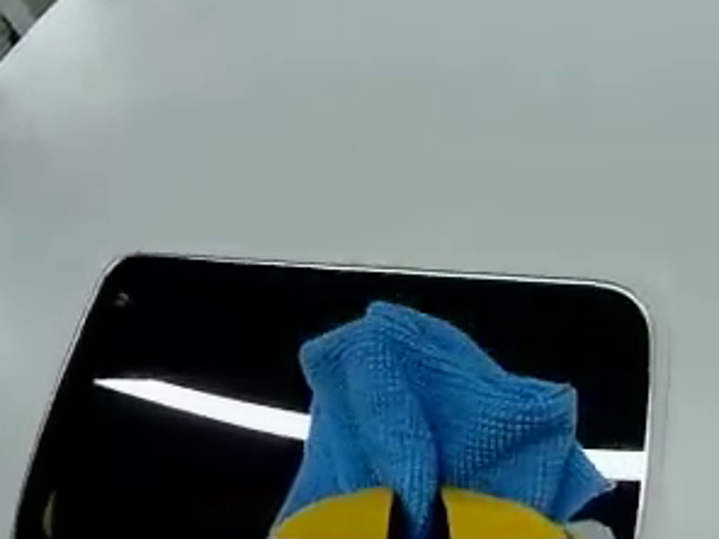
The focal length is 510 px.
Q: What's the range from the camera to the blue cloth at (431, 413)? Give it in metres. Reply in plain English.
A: The range from the camera to the blue cloth at (431, 413) is 0.118 m.
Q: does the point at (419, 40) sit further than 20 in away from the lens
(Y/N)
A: N
